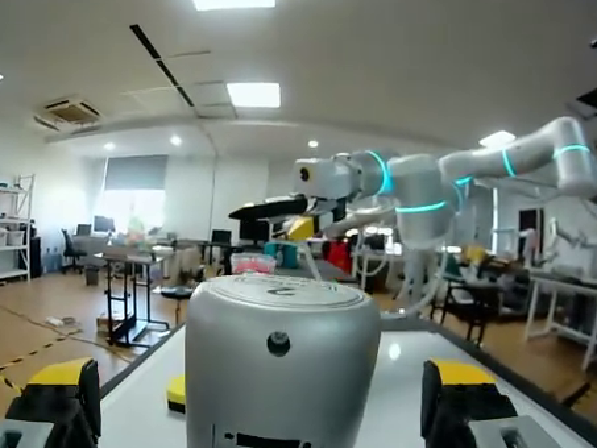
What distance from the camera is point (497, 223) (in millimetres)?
4196

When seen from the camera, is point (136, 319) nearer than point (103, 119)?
Yes

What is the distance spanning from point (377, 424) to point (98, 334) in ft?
8.33

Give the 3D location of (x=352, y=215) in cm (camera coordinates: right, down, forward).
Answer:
(31.5, -5.2, 160.7)

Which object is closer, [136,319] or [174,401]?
[174,401]

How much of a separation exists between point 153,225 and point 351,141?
11.972 feet

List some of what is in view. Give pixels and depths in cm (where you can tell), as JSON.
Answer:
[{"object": "silver cylindrical inspection probe", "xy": [282, 406]}, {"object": "white ceiling", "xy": [364, 37], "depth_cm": 195.5}]

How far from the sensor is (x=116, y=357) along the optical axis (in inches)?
61.38

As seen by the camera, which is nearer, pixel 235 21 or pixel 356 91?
pixel 235 21

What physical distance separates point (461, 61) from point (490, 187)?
3.22 m

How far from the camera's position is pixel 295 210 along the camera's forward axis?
0.49 meters

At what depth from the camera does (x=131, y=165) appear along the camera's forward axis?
4.43 m

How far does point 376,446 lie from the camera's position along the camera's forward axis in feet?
0.71

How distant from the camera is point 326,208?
0.45 m

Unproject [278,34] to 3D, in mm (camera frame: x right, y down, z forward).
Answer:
(-115, -1634, 2002)

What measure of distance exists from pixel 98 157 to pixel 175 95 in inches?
112.82

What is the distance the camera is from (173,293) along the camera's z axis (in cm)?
216.9

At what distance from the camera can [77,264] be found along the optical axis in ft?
12.89
